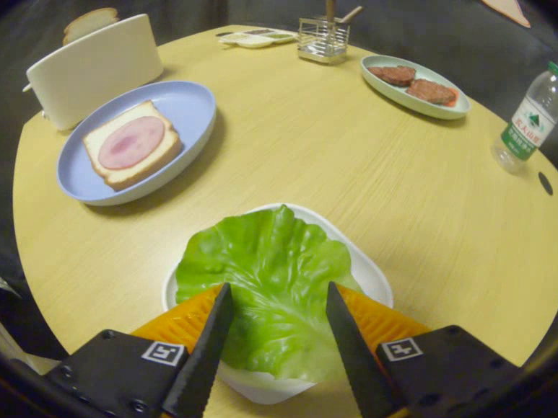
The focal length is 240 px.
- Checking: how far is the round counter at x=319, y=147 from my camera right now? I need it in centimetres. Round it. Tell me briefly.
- The round counter at x=319, y=147 lies at roughly 24 cm from the camera.
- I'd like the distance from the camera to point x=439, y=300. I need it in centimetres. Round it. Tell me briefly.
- The camera is separated from point x=439, y=300 by 15 cm.
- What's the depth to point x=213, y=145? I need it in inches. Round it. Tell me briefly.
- Seen from the camera, point x=213, y=145 lies at a depth of 10 in.
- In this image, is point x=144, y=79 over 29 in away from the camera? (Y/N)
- N
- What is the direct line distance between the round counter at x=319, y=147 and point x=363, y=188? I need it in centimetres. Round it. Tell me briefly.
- The Euclidean distance from the round counter at x=319, y=147 to point x=363, y=188 measures 7 cm.
